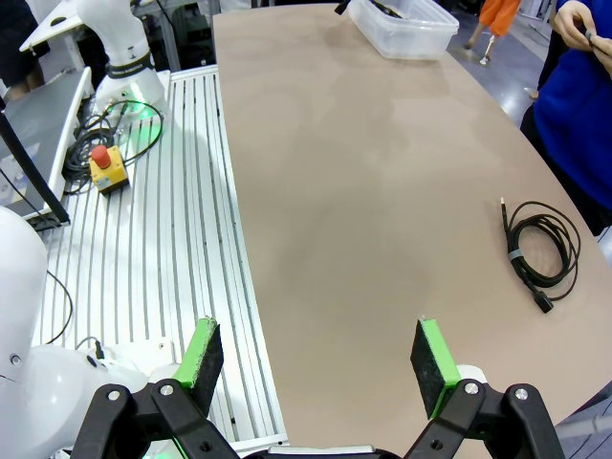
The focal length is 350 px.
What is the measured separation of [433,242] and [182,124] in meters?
0.67

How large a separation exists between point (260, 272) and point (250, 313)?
0.15 meters

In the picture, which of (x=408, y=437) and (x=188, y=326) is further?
(x=188, y=326)

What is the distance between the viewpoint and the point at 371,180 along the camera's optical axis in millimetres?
521

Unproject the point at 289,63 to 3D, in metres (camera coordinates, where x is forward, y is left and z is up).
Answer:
(0.701, 0.041, 0.384)

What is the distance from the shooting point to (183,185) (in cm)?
69.8

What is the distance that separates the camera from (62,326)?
20.29 inches

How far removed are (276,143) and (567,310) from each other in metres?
0.54

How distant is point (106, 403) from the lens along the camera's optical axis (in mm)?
84

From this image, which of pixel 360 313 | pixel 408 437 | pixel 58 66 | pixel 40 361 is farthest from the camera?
pixel 58 66

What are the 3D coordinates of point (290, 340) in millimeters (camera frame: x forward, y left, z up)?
(388, 20, -121)

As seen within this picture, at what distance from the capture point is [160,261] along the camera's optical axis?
1.969 feet

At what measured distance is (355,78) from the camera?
675 mm

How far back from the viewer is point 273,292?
0.42 m

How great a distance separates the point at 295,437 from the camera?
0.33 m

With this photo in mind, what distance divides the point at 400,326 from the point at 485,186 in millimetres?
296

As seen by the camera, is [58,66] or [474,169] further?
[58,66]
